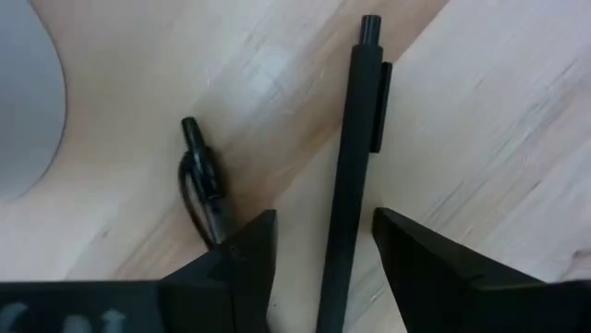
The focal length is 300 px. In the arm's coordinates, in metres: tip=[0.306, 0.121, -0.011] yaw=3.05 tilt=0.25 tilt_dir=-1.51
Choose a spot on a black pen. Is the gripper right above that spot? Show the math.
Black pen: at (351, 166)
Going straight down, the gripper lands at: (325, 221)
Gap right in the picture ≈ 0.007 m
Gap up in the picture ≈ 0.021 m
Picture right, in the arm's axes = (cos(yaw), sin(yaw)) = (cos(3.05), sin(3.05)) = (-0.996, 0.091)
Picture up, in the arm's axes = (-sin(yaw), cos(yaw)) = (-0.091, -0.996)
Move = gap right × picture right + gap up × picture up = 0.007 × (-0.996, 0.091) + 0.021 × (-0.091, -0.996) = (-0.009, -0.020) m
Goal = tip + move = (0.306, 0.121) + (-0.009, -0.020) = (0.297, 0.101) m
Length of the move = √((-0.009)² + (-0.020)²) = 0.022 m
Lined up (within 0.02 m)? 0.022 ≥ 0.02, so no
